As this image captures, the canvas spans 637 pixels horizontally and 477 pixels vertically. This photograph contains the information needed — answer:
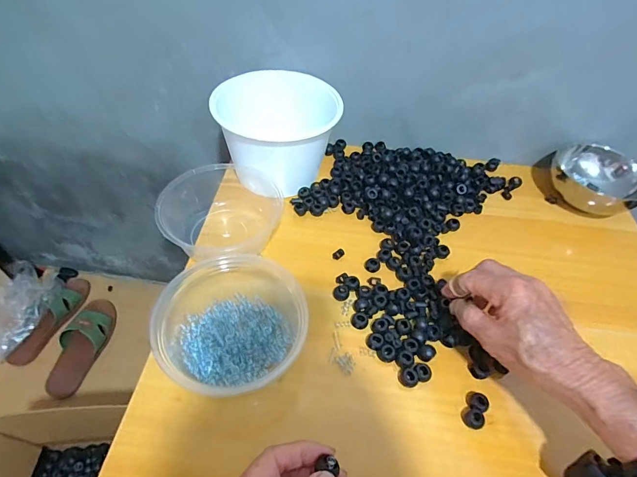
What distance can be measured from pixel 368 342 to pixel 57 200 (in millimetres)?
759

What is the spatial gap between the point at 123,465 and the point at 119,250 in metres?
0.718

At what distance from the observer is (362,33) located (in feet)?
1.674

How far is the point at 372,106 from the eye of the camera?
58.6 cm

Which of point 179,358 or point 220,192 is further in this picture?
point 220,192

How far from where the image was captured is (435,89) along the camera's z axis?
1.822 ft

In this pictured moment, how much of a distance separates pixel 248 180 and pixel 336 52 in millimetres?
215

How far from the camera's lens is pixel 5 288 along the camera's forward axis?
898 mm

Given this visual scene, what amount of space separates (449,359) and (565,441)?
114mm

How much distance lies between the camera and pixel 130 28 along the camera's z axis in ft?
1.713

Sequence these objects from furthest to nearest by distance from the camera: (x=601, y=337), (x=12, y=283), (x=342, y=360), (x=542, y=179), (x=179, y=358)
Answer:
(x=12, y=283) > (x=542, y=179) > (x=601, y=337) > (x=342, y=360) > (x=179, y=358)

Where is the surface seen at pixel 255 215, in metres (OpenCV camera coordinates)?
(-0.085, -0.031, 0.512)

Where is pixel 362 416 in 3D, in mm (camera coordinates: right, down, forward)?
(41, 165, 357)

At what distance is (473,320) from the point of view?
0.349 metres

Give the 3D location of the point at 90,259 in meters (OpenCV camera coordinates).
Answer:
(-0.578, 0.053, 0.966)

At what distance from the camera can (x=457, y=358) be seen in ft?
1.313

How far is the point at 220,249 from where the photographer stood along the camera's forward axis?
0.475m

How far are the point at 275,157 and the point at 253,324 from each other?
0.219 meters

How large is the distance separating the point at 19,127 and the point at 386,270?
682 mm

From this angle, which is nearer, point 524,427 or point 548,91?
point 524,427

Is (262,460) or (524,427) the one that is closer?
(262,460)

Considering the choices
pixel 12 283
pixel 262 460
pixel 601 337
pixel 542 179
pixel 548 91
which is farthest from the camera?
pixel 12 283

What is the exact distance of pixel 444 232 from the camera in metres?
0.514
